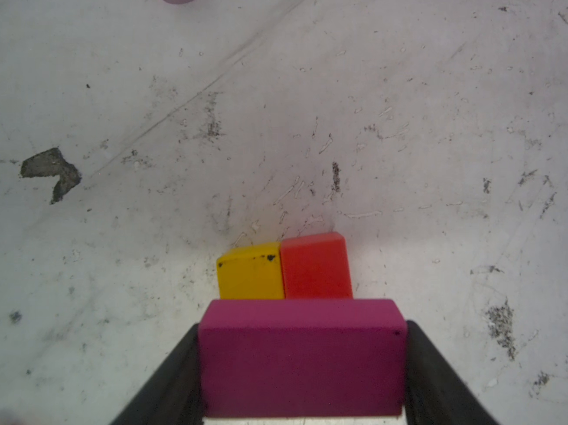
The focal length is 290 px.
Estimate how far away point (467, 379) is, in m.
0.16
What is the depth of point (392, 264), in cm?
15.9
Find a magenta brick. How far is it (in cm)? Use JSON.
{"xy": [293, 357], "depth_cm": 8.4}
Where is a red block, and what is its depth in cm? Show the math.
Location: (314, 256)
Edges: (283, 272), (348, 264)
Size in pixels = sqrt((348 - 283)^2 + (272 - 264)^2) = 65 px
Physical size ≈ 2.9 cm
Distance = focal length * physical size / size in pixels = 290 * 2.9 / 65 = 12.9 cm
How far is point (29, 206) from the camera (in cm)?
15.8
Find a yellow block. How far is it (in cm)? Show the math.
Location: (250, 278)
Edges: (218, 276), (281, 270)
Size in pixels = sqrt((281 - 218)^2 + (276 - 270)^2) = 63 px
Physical size ≈ 2.8 cm
Distance = focal length * physical size / size in pixels = 290 * 2.8 / 63 = 12.9 cm
